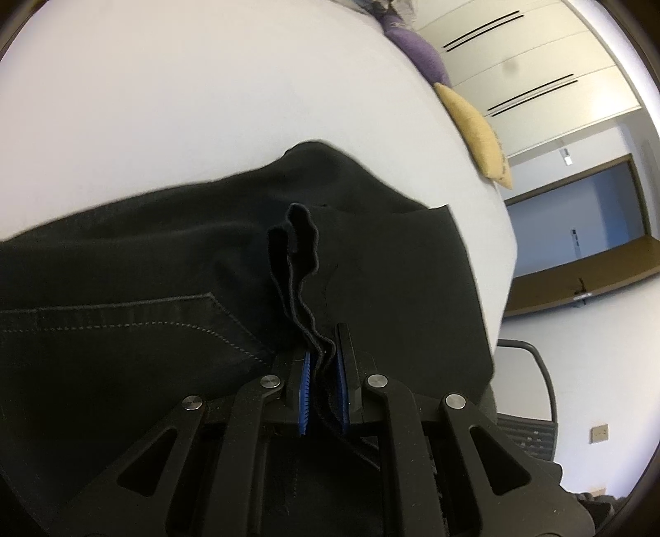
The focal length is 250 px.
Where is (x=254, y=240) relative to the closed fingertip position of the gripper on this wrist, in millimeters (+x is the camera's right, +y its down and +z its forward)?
(-42, -52, 21)

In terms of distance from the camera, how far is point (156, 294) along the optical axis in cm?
11.3

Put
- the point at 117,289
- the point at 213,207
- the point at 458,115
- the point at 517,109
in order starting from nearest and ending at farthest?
the point at 117,289 < the point at 213,207 < the point at 458,115 < the point at 517,109

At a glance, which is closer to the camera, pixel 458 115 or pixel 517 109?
pixel 458 115

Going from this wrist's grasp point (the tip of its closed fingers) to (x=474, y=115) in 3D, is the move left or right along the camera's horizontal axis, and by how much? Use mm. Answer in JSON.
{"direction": "right", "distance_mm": 606}

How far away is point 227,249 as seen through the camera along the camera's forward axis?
0.460 ft

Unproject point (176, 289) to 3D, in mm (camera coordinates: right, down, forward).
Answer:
(-77, 11, 119)

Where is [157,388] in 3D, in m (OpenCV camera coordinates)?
(-0.085, 0.061, 0.101)

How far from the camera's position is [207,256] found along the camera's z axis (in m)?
0.133

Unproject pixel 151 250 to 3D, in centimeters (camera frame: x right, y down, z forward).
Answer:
(-9.3, -1.0, 11.6)

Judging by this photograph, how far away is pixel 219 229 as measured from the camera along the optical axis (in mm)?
140

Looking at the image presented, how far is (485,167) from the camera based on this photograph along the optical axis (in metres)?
0.749

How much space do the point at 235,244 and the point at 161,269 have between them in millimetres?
46

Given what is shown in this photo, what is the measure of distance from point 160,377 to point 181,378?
1.2cm

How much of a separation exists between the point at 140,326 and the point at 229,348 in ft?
0.162

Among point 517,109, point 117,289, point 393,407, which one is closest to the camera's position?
point 393,407

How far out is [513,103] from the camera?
163.0 cm

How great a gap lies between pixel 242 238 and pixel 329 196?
78 millimetres

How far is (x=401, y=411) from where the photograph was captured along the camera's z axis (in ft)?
0.207

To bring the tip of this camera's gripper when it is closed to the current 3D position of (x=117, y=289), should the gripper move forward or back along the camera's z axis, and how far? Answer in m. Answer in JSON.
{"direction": "back", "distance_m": 0.029}

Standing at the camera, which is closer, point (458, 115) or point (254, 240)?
point (254, 240)

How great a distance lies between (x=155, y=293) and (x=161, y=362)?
35 millimetres

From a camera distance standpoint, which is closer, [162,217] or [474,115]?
[162,217]

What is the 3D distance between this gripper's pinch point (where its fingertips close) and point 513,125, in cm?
292.8

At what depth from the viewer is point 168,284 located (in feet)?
0.385

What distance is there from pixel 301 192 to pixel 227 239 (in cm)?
6.7

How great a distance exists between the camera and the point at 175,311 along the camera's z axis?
0.377 feet
